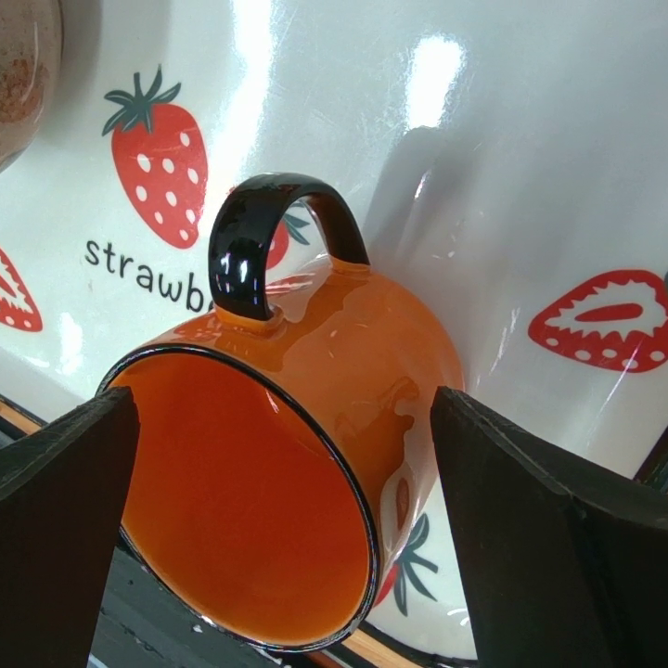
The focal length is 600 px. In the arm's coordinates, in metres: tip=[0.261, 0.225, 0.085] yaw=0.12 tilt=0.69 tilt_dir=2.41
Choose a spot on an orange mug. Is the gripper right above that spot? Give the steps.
Orange mug: pixel (286, 386)
Spot straight below the gripper: (380, 316)
Error right in the image ≈ 0.010 m, after correcting for the viewing angle (in raw pixels, the point is left of the landing spot)
Error up in the image ≈ 0.014 m, after correcting for the viewing angle (in raw pixels, the point is below the landing spot)
Image right, in the arm's axes = (cos(yaw), sin(yaw)) = (cos(0.12), sin(0.12)) = (0.993, 0.120)
Image up, in the arm's axes = (-sin(yaw), cos(yaw)) = (-0.120, 0.993)
Move = error right · image right + error up · image up = 0.010 · (0.993, 0.120) + 0.014 · (-0.120, 0.993) = (0.008, 0.015) m
Target = tip + move = (0.261, 0.225) + (0.008, 0.015) = (0.269, 0.240) m
Distance to move = √(0.008² + 0.015²) = 0.017 m
Lined up (within 0.02 m)? 0.017 < 0.02, so yes
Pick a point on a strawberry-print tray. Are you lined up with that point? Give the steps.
Strawberry-print tray: pixel (583, 154)
Spot straight below the gripper: (380, 316)
Error right in the image ≈ 0.054 m
Error up in the image ≈ 0.056 m
Image right, in the arm's axes = (cos(yaw), sin(yaw)) = (cos(0.12), sin(0.12)) = (0.993, 0.120)
Image up, in the arm's axes = (-sin(yaw), cos(yaw)) = (-0.120, 0.993)
Move = error right · image right + error up · image up = 0.054 · (0.993, 0.120) + 0.056 · (-0.120, 0.993) = (0.047, 0.062) m
Target = tip + move = (0.261, 0.225) + (0.047, 0.062) = (0.308, 0.287) m
Distance to move = √(0.047² + 0.062²) = 0.078 m
Lined up (within 0.02 m)? 0.078 ≥ 0.02, so no
